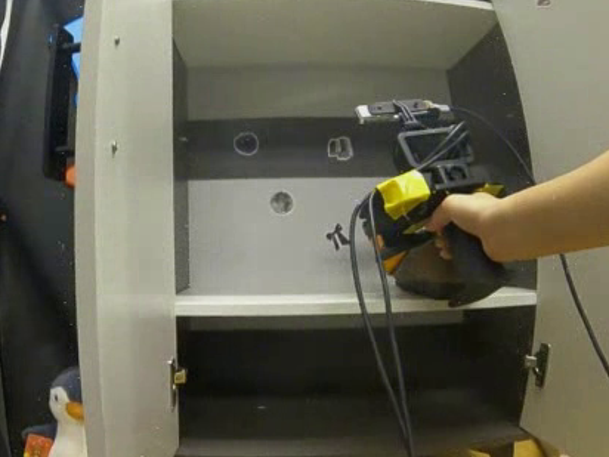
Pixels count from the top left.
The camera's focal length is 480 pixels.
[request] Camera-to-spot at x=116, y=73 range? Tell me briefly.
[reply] Roughly 31.1 cm.
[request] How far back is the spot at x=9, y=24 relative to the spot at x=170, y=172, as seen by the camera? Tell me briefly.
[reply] 54.9 cm farther.
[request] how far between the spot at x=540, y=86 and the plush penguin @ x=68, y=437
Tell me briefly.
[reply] Around 80.4 cm.
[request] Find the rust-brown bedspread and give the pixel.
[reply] I'd need a view that shows the rust-brown bedspread, and this one doesn't.
